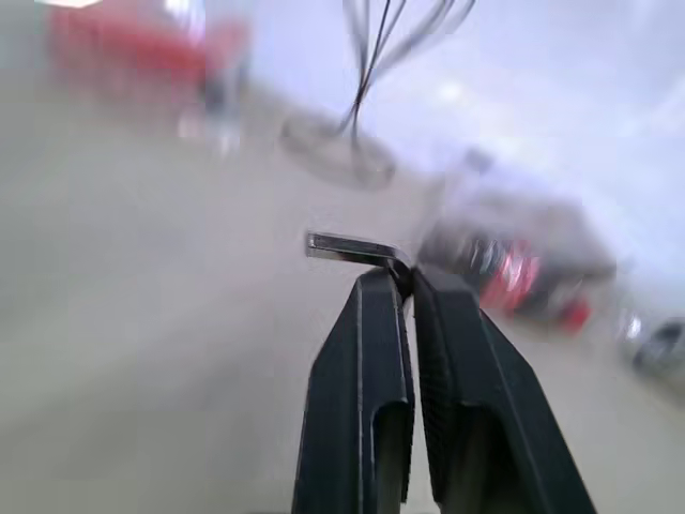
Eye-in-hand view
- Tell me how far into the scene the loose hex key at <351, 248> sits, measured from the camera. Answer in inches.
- That's 3.8 in.
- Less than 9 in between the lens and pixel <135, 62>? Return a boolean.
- false
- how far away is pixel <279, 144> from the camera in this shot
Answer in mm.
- Maybe 515 mm.
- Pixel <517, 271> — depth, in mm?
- The camera is 380 mm from pixel <517, 271>.
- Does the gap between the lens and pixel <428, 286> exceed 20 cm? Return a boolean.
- false
